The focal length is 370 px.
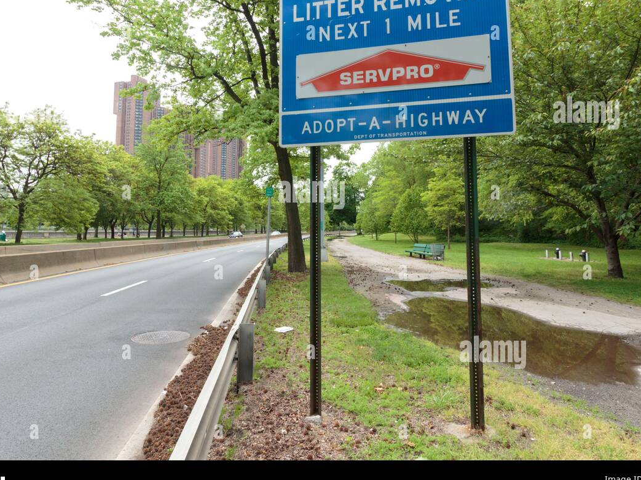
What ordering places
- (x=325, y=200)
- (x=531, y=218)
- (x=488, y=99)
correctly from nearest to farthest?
(x=488, y=99) → (x=531, y=218) → (x=325, y=200)

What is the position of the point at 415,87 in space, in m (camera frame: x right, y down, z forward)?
(1.00, -1.60, 3.85)

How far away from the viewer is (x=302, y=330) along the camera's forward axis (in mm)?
7378

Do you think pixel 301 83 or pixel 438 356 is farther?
pixel 438 356

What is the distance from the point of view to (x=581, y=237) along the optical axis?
3774cm

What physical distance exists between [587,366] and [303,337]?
4464 millimetres

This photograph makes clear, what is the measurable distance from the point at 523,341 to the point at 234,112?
1178 cm

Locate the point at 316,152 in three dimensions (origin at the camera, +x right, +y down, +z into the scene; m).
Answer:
(-0.05, -1.05, 4.40)

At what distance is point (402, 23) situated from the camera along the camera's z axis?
3.90 metres

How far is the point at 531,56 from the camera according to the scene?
12673 millimetres

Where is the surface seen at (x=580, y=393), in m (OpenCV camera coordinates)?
(3.23, 1.90, 4.80)

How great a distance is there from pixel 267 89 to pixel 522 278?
40.3 feet

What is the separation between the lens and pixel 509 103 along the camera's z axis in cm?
374

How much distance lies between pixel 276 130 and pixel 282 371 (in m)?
8.77

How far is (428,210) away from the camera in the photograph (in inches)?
1239

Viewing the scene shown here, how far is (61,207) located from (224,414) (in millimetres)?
34571

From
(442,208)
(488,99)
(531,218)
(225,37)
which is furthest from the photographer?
(442,208)

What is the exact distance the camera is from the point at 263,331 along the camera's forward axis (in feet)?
24.0

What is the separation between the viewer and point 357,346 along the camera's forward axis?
6.41m

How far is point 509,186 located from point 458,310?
28.9ft

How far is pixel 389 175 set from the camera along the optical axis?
51049 millimetres

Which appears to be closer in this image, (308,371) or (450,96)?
(450,96)

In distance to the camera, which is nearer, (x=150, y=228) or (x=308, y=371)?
(x=308, y=371)
